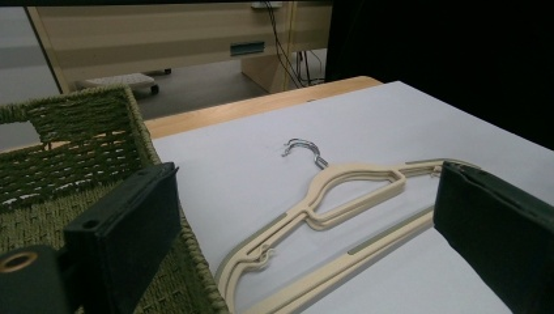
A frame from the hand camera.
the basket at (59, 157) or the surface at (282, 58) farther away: The surface at (282, 58).
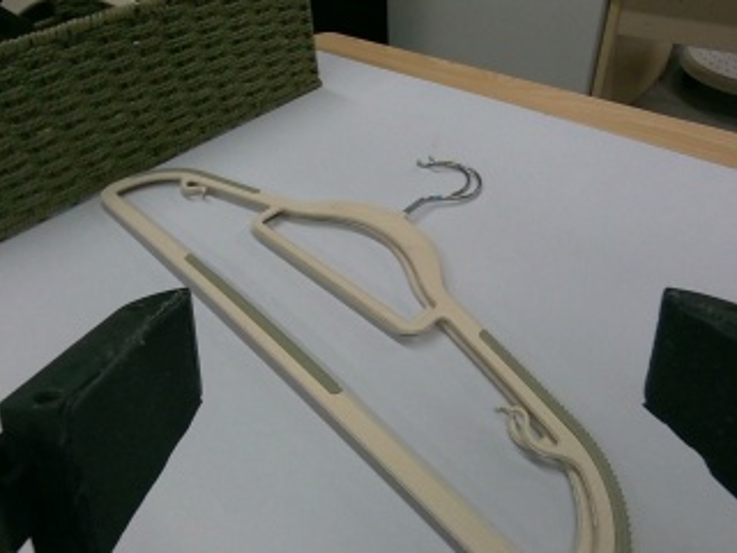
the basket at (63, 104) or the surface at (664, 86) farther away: The surface at (664, 86).
